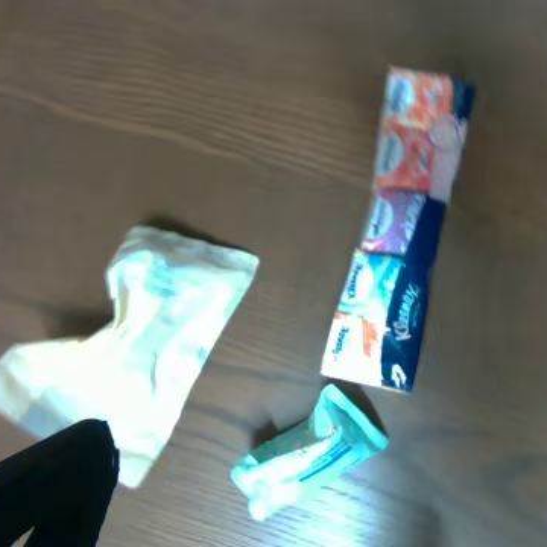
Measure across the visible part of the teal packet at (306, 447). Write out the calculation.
Physical size ≈ 12.1 cm
Edge pixels: (239, 490), (365, 410)
Apparent size = sqrt((365 - 239)^2 + (490 - 410)^2) = 149 px
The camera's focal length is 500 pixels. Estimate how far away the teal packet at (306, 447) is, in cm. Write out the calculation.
Distance = focal length * physical size / apparent size = 500 * 12.1 / 149 = 40.6 cm
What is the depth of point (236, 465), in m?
0.395
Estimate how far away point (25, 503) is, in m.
0.074
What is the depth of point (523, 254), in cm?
44.9
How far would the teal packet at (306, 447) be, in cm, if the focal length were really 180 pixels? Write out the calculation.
Distance = focal length * physical size / apparent size = 180 * 12.1 / 149 = 14.6 cm
